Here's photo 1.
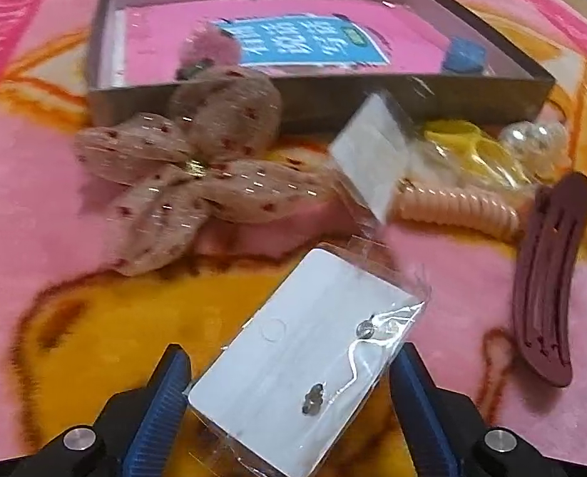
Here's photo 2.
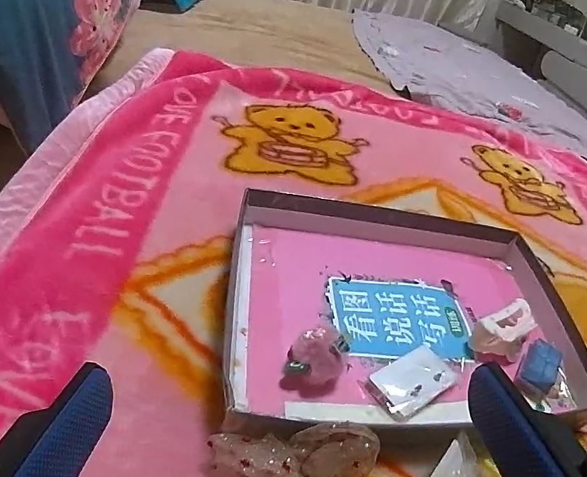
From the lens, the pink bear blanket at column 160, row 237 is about 0.38 m away.
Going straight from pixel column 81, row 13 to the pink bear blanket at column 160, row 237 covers 0.29 m.
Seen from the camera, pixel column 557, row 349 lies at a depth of 0.32 m.
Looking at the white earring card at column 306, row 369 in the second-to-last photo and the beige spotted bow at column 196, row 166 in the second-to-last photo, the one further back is the beige spotted bow.
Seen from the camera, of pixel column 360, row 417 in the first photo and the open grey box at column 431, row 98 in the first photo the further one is the open grey box at column 431, row 98 in the first photo.
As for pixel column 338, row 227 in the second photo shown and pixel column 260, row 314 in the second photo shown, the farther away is pixel column 338, row 227 in the second photo shown.
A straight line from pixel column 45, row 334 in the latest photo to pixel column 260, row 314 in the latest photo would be 0.16 m long.
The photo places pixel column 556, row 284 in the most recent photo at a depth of 0.45 m.
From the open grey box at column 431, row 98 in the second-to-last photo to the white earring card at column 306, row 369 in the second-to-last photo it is 0.19 m.
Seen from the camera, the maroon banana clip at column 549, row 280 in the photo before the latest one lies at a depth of 0.17 m.
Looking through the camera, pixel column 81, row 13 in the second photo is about 0.42 m away.
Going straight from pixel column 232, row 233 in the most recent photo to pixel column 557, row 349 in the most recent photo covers 0.31 m.
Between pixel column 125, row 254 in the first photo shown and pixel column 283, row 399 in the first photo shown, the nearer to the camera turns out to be pixel column 283, row 399 in the first photo shown.
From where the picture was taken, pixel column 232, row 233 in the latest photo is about 0.40 m away.
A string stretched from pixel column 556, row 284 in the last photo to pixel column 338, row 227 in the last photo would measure 0.27 m.
